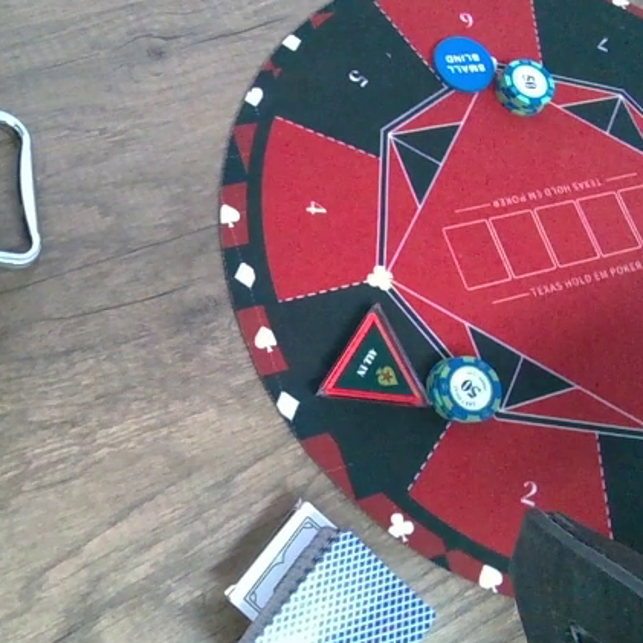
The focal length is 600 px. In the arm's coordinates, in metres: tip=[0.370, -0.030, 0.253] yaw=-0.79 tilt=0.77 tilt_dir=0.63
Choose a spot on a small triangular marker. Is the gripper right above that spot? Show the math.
Small triangular marker: at (371, 371)
Spot straight below the gripper: (173, 536)
Error right in the picture: about 0.117 m
Error up in the picture: about 0.094 m
Picture right, in the arm's axes = (cos(yaw), sin(yaw)) = (cos(-0.79), sin(-0.79)) = (0.704, -0.710)
Picture up, in the arm's axes = (-sin(yaw), cos(yaw)) = (0.710, 0.704)
Move = error right * picture right + error up * picture up = 0.117 * (0.704, -0.710) + 0.094 * (0.710, 0.704) = (0.149, -0.017) m
Target = tip + move = (0.370, -0.030) + (0.149, -0.017) = (0.519, -0.047) m
Length of the move = sqrt(0.149^2 + (-0.017)^2) = 0.150 m
Lined up (within 0.02 m)? 0.150 >= 0.02, so no
